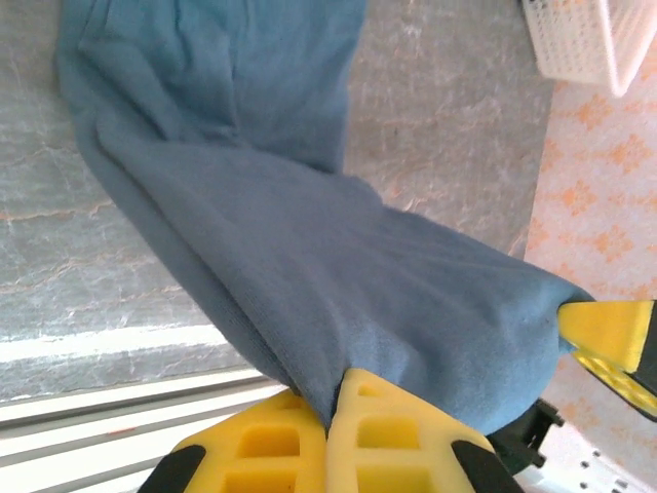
1. Identify whichever of the spot at x=385, y=456 and the spot at x=427, y=366 lies farther from the camera. Answer in a sentence.
The spot at x=427, y=366 is more distant.
2. Identify whichever of the spot at x=394, y=141 and the spot at x=45, y=416 lies farther from the camera. Answer in a sentence.
The spot at x=394, y=141 is more distant.
3. Identify whichever of the spot at x=396, y=168 and the spot at x=438, y=419 lies farther from the camera. Answer in a sentence.
The spot at x=396, y=168 is more distant.
4. Is distance camera to the spot at x=279, y=116 smaller than 62 centimeters? Reply YES or NO.
YES.
5. I need the actual distance from the spot at x=427, y=366 to the spot at x=45, y=416, not the on-screen one. In centimeters, please. Answer in a sentence.
I get 24.1 centimeters.
